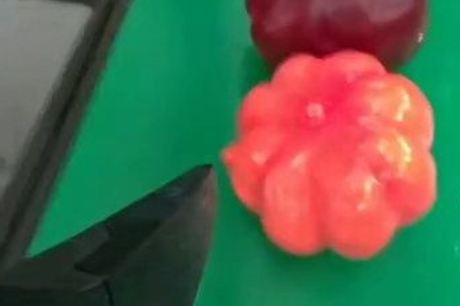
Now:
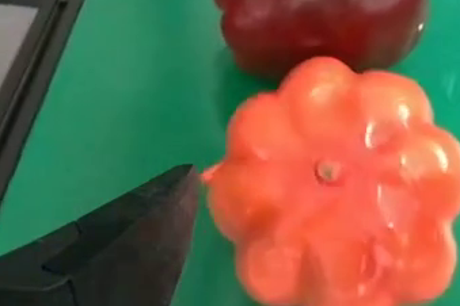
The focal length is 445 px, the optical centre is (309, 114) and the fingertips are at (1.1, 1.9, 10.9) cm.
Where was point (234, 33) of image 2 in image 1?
[262, 38]
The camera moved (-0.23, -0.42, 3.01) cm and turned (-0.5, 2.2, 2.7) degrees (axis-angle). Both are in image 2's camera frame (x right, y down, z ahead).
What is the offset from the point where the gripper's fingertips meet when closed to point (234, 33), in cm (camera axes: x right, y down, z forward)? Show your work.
In image 1: (262, 38)
Lens distortion: small
Without the rotation = (262, 38) rotated by (0.5, -2.2, -2.7) degrees = (241, 36)
Shift in x = 241 - 234 = 7 px, too small to triangulate
Depth by eye ≈ 17.2 cm
Right of the camera = (x - centre x) · depth / focal length = (234 - 309) · 17.2 / 445 = -2.9 cm
Down from the camera = (y - centre y) · depth / focal length = (33 - 114) · 17.2 / 445 = -3.1 cm
From the fingertips = (right, down, depth) - fingertips = (-2.9, -3.1, 17.2) - (1.1, 1.9, 10.9) = (-4.0, -5.0, 6.3) cm
Would closing now pinch that exact spot? no
